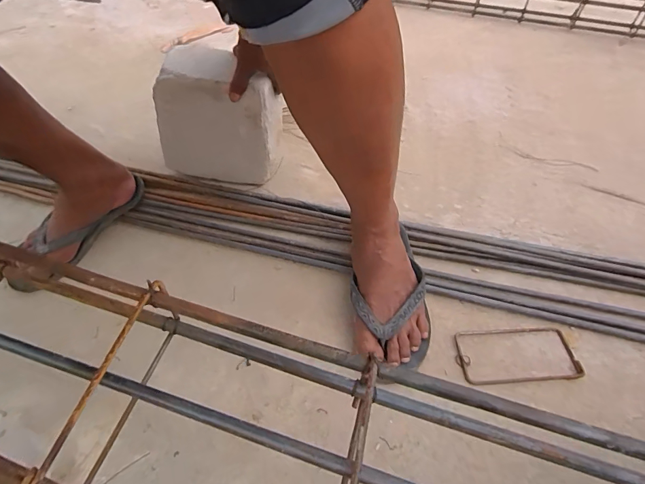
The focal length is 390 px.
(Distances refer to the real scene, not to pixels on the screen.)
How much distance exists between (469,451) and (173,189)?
0.620 m

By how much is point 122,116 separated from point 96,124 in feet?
0.214

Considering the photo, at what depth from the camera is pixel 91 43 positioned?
112.4 centimetres

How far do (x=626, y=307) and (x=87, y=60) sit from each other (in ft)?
4.413

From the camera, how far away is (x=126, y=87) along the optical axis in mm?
976

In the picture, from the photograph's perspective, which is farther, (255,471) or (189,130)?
(189,130)

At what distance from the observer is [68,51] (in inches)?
42.52

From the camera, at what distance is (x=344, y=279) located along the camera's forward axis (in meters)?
0.606

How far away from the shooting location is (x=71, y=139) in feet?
1.728

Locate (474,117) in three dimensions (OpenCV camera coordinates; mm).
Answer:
(351, -291, 946)

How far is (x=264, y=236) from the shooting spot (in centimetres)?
66.2

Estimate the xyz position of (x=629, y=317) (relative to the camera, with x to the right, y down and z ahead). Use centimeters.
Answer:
(43.8, 10.9, 60.5)

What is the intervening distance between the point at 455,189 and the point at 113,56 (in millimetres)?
1003

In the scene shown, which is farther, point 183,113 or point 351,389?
point 183,113

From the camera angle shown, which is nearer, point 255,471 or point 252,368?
point 255,471

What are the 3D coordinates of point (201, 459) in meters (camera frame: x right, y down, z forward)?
(-0.144, 0.257, 0.450)

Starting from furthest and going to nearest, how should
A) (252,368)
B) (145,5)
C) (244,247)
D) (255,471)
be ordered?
(145,5) → (244,247) → (252,368) → (255,471)

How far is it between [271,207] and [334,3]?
0.464 metres

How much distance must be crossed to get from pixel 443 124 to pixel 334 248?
456mm

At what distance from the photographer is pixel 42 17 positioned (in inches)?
48.47

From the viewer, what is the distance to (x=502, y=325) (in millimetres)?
588

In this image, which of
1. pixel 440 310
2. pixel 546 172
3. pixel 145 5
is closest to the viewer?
pixel 440 310

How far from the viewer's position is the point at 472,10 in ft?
4.396
